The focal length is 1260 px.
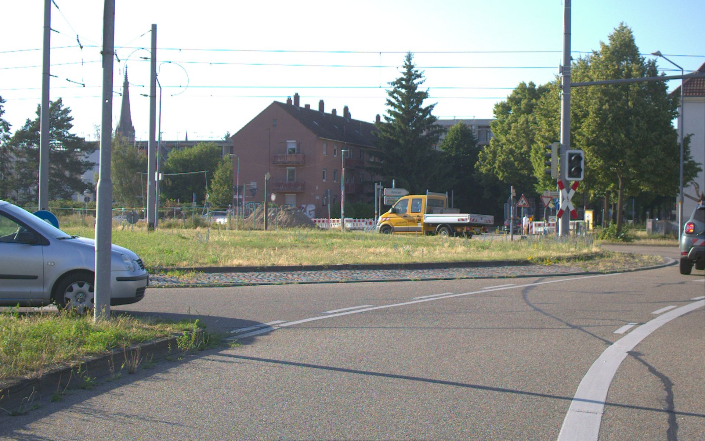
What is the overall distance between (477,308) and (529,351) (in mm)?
4750

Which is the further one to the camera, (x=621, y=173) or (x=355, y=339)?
(x=621, y=173)

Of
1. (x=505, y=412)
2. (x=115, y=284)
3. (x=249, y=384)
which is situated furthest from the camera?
(x=115, y=284)

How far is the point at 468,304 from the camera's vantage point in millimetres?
18734

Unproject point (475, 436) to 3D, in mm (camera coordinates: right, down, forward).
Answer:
(833, 1459, 8374)

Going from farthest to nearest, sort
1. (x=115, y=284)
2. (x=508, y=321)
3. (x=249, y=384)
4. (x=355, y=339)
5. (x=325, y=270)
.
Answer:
(x=325, y=270) → (x=508, y=321) → (x=355, y=339) → (x=115, y=284) → (x=249, y=384)

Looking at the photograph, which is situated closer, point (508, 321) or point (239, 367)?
point (239, 367)

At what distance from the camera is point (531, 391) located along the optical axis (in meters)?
10.4

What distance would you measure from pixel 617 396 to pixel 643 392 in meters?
0.35

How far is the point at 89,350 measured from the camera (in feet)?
34.4

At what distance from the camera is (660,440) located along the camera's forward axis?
8579 millimetres

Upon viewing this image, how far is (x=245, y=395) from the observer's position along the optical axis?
964 cm

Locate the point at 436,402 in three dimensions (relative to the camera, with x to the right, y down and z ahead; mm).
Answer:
(669, 1430, 9713)

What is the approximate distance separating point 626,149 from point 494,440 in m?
63.5

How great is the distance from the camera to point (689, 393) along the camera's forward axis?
1074 centimetres

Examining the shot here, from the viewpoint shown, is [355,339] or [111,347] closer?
[111,347]

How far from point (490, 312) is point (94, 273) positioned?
5649mm

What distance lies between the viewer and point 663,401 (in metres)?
10.3

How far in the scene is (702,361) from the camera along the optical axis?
12928mm

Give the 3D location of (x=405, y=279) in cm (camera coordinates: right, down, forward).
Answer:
(102, 114, 2303)

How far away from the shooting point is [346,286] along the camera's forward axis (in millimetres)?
21422

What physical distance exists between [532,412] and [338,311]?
24.4 feet

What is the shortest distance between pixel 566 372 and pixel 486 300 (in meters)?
7.75
